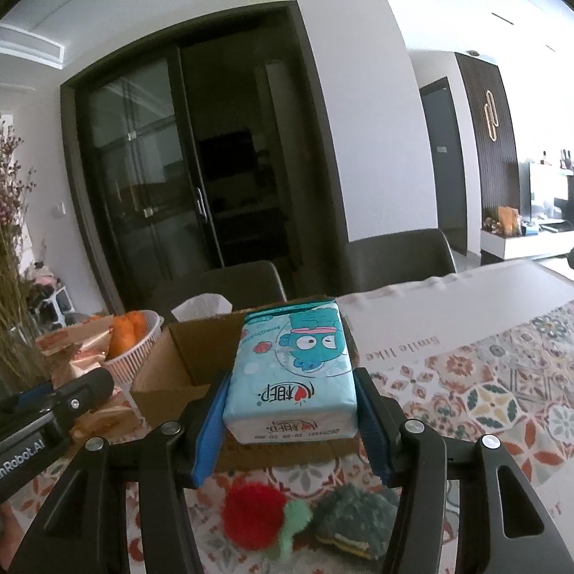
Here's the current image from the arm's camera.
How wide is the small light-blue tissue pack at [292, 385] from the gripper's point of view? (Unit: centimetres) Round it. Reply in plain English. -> Looks like 5 centimetres.
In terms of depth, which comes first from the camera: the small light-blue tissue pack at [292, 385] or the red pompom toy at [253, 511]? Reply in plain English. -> Closer: the small light-blue tissue pack
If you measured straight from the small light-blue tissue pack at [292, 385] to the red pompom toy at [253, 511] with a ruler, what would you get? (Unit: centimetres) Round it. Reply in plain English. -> Somewhere around 19 centimetres.
